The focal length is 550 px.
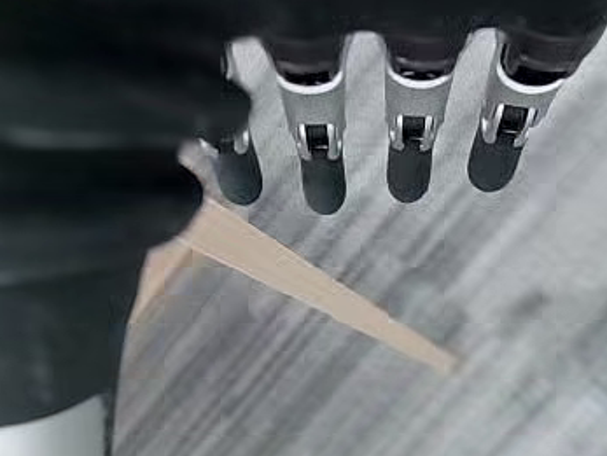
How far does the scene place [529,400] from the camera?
55.0 cm

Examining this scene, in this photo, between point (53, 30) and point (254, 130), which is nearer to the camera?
point (53, 30)

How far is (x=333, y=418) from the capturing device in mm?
627

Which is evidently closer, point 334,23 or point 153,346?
point 334,23

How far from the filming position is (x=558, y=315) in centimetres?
56.3

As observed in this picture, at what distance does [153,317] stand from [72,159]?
76.6cm

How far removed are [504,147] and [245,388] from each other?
59.0 cm

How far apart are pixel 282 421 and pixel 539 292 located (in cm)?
33.1

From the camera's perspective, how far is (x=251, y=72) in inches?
32.34

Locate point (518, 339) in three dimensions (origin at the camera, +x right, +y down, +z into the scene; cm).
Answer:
(22.8, 11.9, 57.2)

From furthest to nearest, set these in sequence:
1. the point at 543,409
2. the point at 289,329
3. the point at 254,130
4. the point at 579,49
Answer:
the point at 254,130 > the point at 289,329 > the point at 543,409 > the point at 579,49

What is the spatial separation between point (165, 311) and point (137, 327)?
53mm

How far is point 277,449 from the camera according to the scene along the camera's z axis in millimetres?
644

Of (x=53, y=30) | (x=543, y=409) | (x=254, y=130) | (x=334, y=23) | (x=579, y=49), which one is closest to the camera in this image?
(x=53, y=30)

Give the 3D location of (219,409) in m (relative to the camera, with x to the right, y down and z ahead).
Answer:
(-0.109, 0.237, 0.692)

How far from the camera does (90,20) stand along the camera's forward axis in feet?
0.156

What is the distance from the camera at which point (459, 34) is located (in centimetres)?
9.0

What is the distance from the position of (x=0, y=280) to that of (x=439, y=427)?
600 millimetres

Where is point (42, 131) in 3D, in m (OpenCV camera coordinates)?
(-0.021, -0.007, 0.046)

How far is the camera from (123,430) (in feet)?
2.442

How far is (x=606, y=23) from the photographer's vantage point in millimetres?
96

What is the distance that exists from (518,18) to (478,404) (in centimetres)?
55.3
